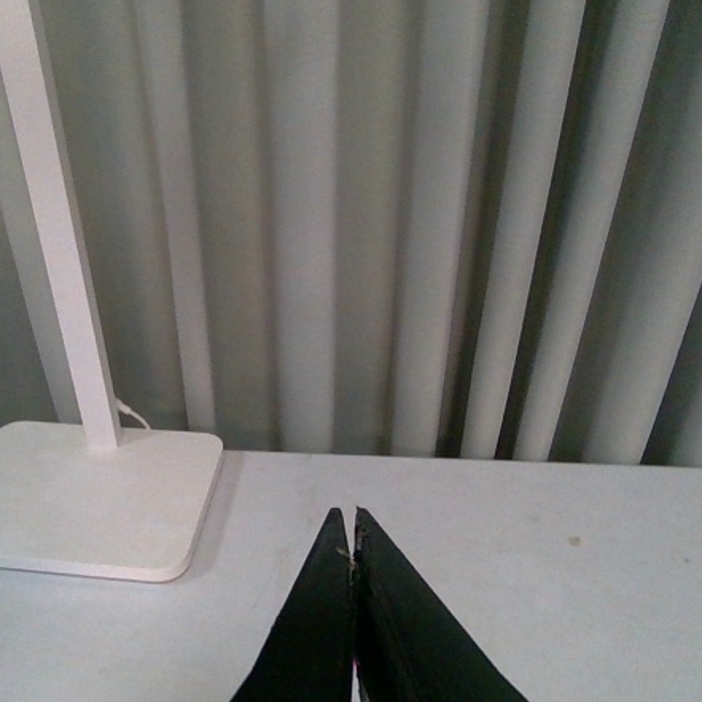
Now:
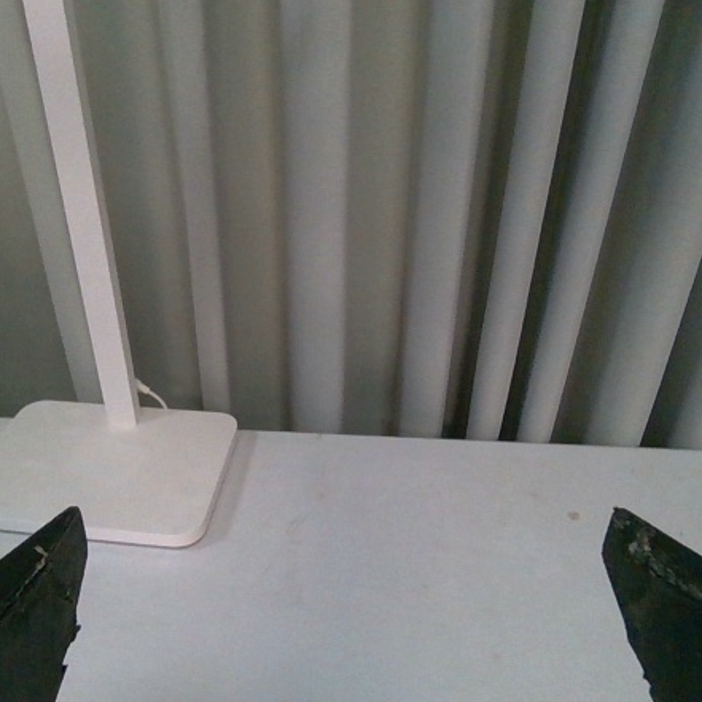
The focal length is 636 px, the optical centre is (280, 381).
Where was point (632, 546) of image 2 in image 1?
on the gripper
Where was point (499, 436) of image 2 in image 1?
[495, 454]
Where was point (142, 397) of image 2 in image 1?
[123, 417]
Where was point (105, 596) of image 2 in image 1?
[83, 637]
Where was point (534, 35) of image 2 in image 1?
[532, 38]
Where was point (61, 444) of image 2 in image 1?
[38, 469]
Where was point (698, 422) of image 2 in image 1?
[700, 438]
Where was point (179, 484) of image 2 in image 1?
[161, 512]
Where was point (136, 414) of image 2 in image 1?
[116, 436]
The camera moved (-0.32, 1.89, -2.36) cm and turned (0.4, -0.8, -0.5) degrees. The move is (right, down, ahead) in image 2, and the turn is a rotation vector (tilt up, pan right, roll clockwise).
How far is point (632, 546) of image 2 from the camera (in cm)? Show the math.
Same point in image 1: it moves with the camera, so can't triangulate
Depth ≈ 9.2 cm
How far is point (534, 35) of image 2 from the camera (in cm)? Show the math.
Same point in image 1: (532, 38)
Lens distortion: small
Without the rotation = (532, 38) rotated by (-0.4, 0.8, 0.5) degrees = (544, 44)
Shift in x = 544 - 534 = 10 px
Pixels from centre = 544 - 280 = 264 px
Depth = (focal length × move right - pixels from centre × move ahead) / shift = (636 × (-0.32) - 264 × (-2.36)) / 10 = (-203.52 - (-623.04)) / 10 = 419.52 / 10 = 42.0 cm
